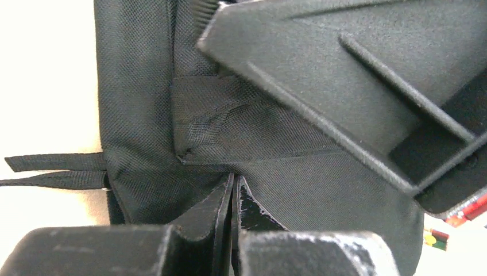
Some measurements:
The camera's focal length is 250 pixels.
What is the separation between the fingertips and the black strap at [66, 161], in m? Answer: 0.089 metres
